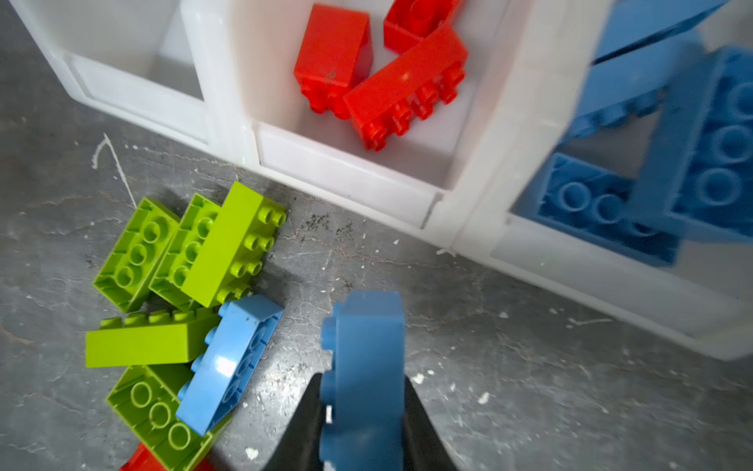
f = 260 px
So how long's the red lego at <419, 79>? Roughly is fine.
65 millimeters

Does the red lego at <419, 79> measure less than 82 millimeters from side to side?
Yes

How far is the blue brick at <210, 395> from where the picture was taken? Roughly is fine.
137 millimeters

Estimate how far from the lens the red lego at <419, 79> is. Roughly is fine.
131 millimeters

